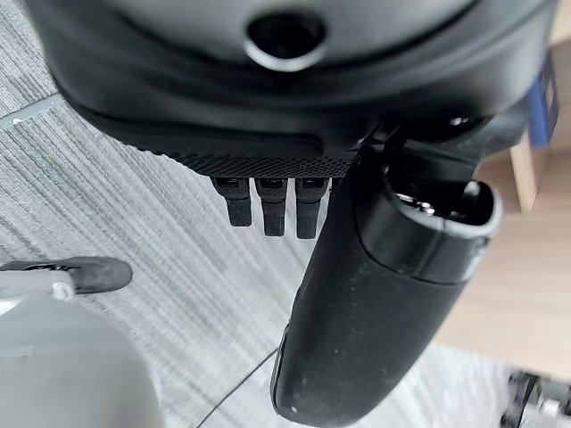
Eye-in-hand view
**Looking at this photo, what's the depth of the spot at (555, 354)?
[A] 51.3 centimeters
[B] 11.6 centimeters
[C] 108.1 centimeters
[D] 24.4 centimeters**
[A]

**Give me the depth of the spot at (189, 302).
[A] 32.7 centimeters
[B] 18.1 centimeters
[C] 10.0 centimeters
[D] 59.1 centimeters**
[D]

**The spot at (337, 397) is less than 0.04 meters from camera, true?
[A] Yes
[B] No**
[B]

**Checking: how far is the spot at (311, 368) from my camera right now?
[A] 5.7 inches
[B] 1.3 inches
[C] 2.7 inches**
[C]

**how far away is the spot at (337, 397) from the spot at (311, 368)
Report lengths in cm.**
1.2 centimeters.

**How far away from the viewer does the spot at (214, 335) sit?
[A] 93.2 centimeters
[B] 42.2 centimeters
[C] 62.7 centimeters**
[C]

